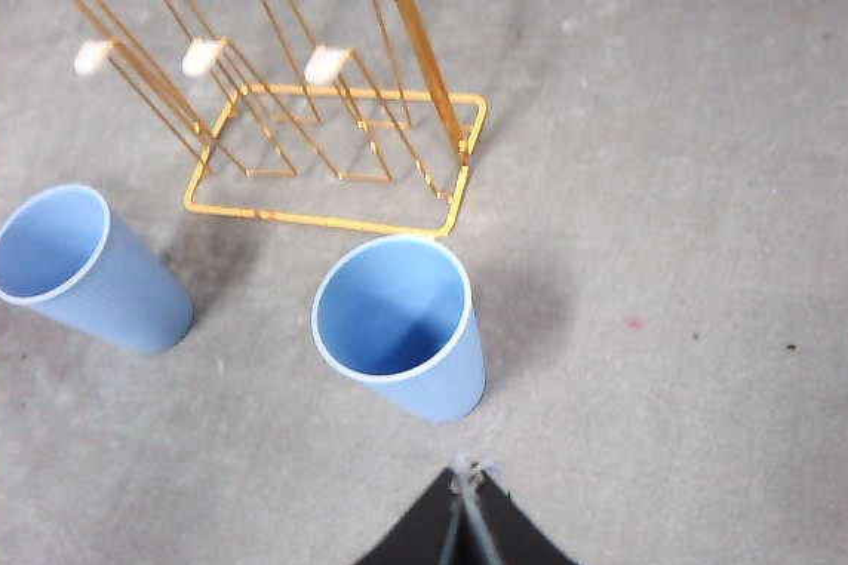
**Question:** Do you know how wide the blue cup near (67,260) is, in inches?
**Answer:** Approx. 2.9 in.

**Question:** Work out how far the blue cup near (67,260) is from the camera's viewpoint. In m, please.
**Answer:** Approx. 0.451 m.

